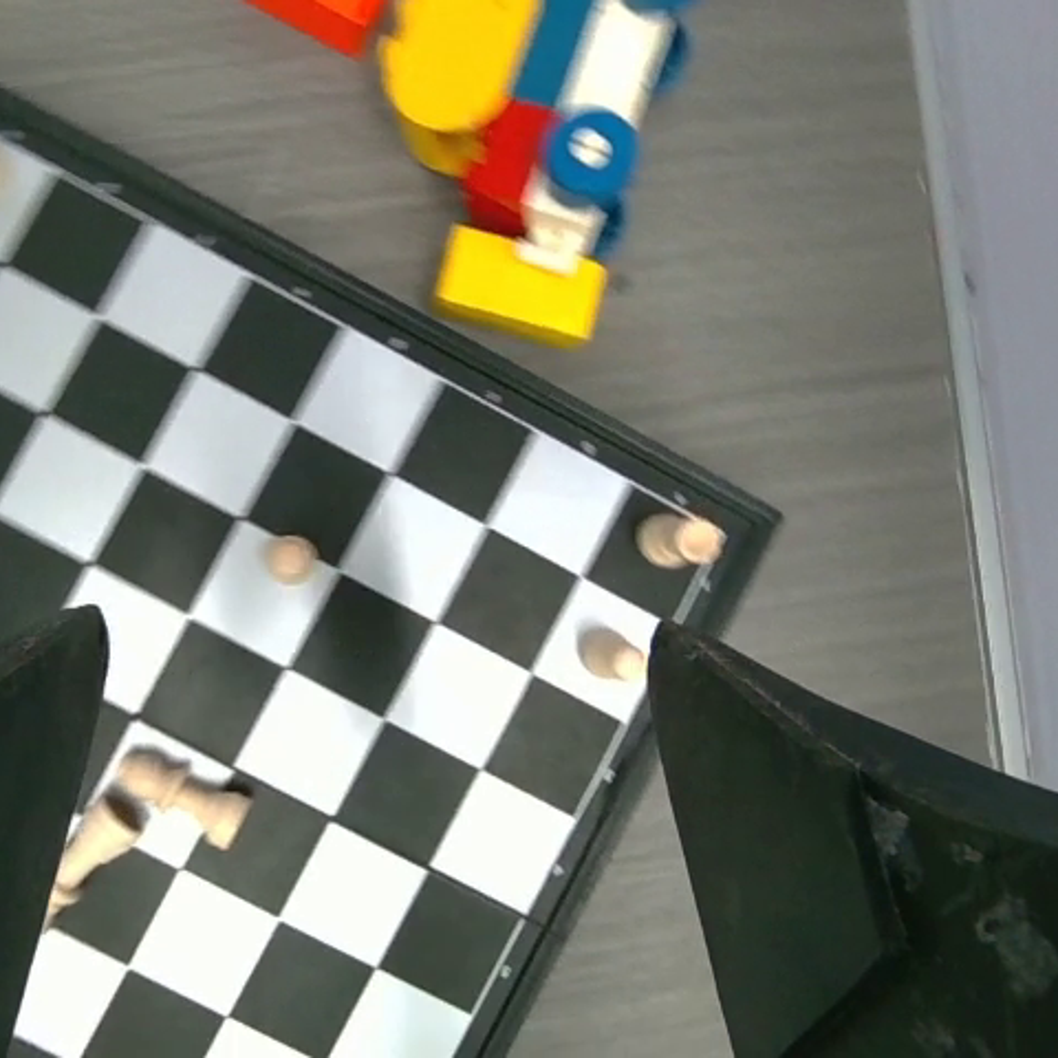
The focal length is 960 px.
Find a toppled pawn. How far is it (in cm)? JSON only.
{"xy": [159, 781], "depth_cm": 29.7}
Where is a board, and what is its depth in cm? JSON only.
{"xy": [49, 435], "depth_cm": 30.5}
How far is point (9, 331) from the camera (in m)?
0.305
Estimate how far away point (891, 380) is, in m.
0.342
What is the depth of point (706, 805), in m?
0.122
